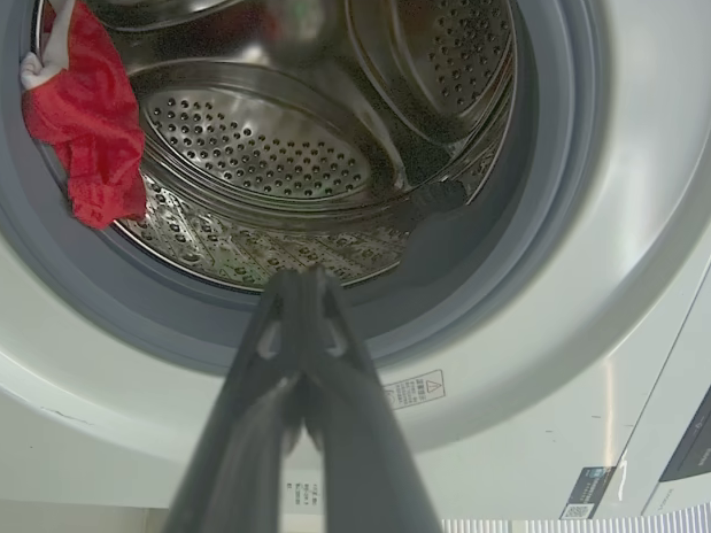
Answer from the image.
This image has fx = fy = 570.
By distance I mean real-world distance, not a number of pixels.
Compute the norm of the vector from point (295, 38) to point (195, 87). 5.4 in
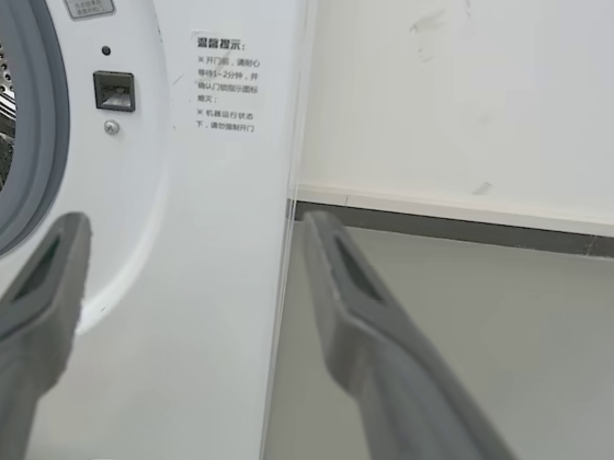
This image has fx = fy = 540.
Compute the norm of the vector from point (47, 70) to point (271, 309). 7.7 in
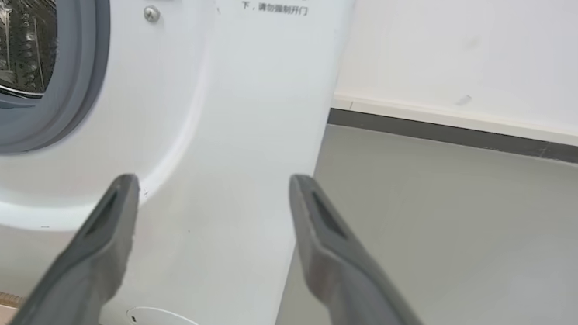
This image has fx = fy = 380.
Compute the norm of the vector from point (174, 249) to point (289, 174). 5.6 in
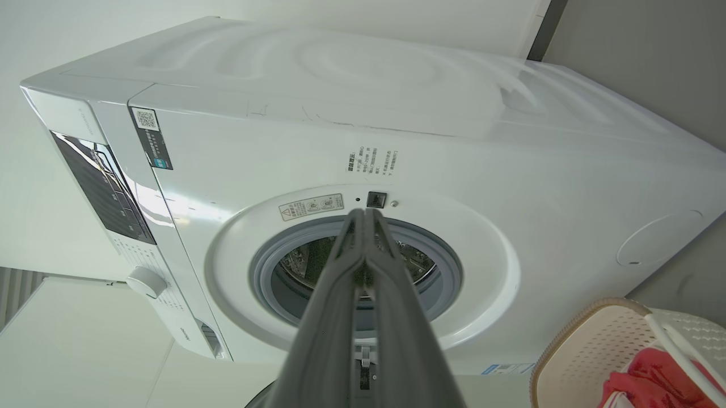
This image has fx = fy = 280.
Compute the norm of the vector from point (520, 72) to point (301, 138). 21.0 in
